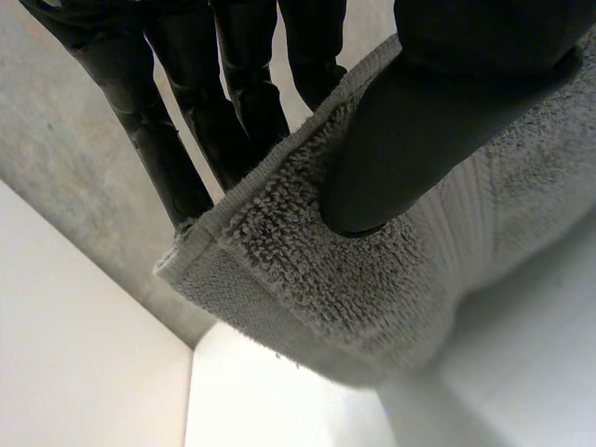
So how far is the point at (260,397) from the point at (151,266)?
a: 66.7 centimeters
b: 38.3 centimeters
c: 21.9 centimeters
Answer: b
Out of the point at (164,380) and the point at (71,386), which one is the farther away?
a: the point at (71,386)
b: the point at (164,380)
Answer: b
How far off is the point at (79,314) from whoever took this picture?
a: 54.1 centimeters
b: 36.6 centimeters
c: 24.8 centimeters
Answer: a
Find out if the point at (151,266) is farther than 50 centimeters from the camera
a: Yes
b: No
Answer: a
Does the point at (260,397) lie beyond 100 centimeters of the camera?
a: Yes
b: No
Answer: b
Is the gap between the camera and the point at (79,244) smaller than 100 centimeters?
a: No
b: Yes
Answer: b
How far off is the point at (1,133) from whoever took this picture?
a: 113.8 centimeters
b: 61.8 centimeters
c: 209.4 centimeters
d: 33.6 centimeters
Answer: b
